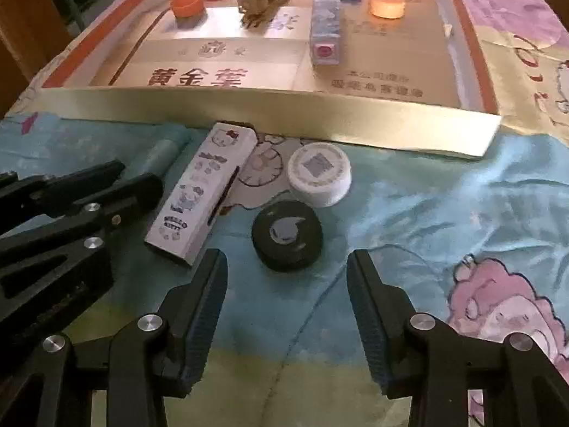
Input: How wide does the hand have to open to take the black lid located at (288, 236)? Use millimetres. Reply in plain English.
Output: Measured across, the black lid located at (288, 236) comes to 29 mm.
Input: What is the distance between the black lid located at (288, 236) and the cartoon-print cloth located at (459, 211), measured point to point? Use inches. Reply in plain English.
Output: The distance separating the black lid located at (288, 236) and the cartoon-print cloth located at (459, 211) is roughly 3.1 in.
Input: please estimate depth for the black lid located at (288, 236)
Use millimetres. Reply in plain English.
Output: The estimated depth of the black lid located at (288, 236) from the camera is 135 mm.
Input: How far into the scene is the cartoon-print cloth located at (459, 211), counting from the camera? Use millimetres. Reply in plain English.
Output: Along the camera's viewing axis, the cartoon-print cloth located at (459, 211) is 141 mm out.
